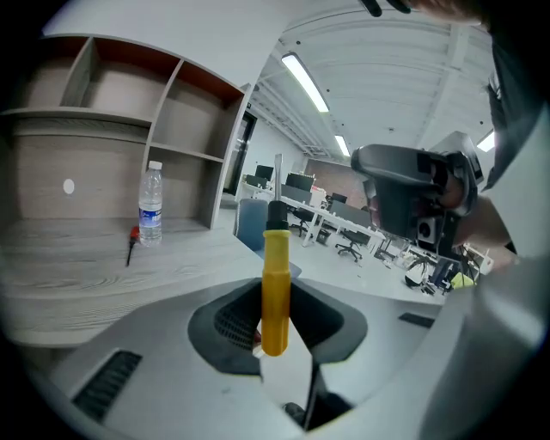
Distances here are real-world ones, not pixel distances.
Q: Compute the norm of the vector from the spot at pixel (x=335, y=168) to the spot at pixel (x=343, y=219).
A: About 3.40 m.
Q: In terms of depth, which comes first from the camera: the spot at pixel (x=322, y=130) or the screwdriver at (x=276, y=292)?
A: The screwdriver at (x=276, y=292).
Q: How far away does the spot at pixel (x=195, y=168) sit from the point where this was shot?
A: About 0.47 m.
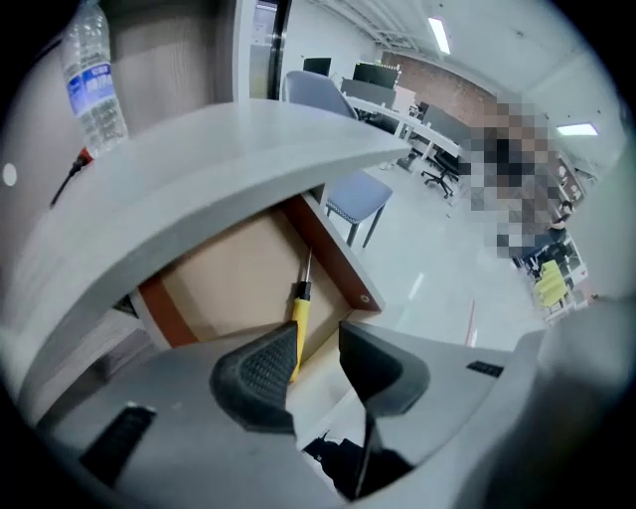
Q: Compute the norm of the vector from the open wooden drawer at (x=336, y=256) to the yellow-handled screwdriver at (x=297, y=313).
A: About 0.08 m.
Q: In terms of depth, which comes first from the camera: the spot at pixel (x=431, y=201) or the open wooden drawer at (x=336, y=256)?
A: The open wooden drawer at (x=336, y=256).
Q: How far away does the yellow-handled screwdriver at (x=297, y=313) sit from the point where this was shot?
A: About 0.16 m.
